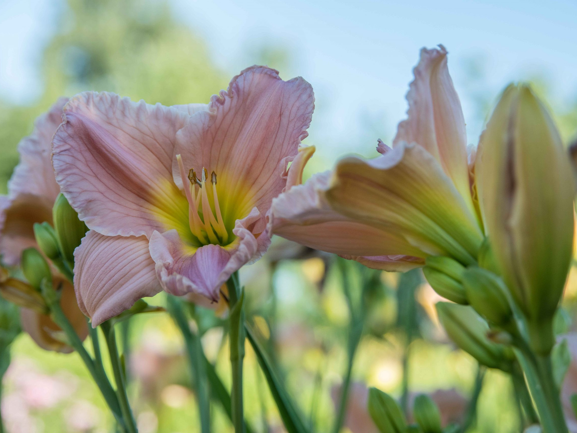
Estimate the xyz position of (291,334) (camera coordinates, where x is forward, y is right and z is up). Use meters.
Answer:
(1.23, 0.01, -0.31)

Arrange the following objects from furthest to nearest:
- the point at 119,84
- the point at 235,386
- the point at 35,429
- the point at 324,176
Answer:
the point at 119,84 > the point at 35,429 > the point at 235,386 > the point at 324,176

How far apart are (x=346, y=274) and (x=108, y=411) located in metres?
0.56

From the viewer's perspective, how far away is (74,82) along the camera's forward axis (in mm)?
10941

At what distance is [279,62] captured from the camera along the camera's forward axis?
10.0m

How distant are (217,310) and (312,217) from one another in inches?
6.7

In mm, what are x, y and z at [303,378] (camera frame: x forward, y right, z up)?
(1302, 41, -457)

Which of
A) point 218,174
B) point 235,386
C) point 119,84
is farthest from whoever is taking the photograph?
point 119,84

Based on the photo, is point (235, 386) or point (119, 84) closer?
point (235, 386)

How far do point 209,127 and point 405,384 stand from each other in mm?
467

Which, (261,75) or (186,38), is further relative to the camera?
(186,38)

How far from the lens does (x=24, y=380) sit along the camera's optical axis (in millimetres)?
1166

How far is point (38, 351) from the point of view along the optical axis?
2.57 m

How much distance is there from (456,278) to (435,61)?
5.1 inches

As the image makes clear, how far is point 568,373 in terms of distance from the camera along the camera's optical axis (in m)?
0.38

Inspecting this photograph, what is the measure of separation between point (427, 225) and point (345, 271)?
44cm

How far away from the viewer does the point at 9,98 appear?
346 inches

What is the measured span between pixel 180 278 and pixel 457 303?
0.53ft

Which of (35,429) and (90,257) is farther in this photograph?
(35,429)

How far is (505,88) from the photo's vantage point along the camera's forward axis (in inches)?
8.7

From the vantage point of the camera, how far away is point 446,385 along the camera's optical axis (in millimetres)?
1051

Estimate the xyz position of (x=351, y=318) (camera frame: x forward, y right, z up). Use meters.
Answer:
(0.65, 0.09, -0.14)

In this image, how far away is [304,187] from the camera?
23 cm
